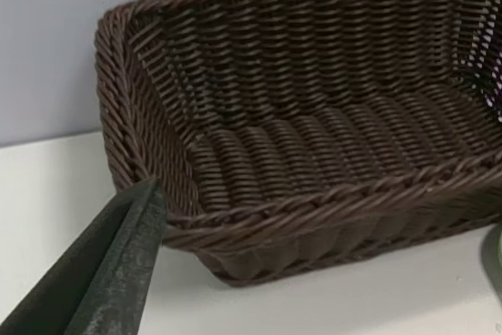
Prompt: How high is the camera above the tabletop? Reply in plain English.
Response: The camera is at 0.301 m.

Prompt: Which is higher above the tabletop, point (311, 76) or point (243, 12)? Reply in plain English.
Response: Point (243, 12) is higher.

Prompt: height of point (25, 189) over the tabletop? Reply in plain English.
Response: Its height is 0.000 m.

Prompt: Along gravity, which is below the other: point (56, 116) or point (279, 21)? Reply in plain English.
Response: Point (56, 116) is lower.

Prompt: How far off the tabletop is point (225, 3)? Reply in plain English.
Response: Its height is 0.100 m.

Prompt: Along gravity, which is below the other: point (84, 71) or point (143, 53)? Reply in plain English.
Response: It's point (84, 71).

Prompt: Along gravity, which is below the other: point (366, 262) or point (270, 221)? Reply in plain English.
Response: Point (366, 262) is lower.

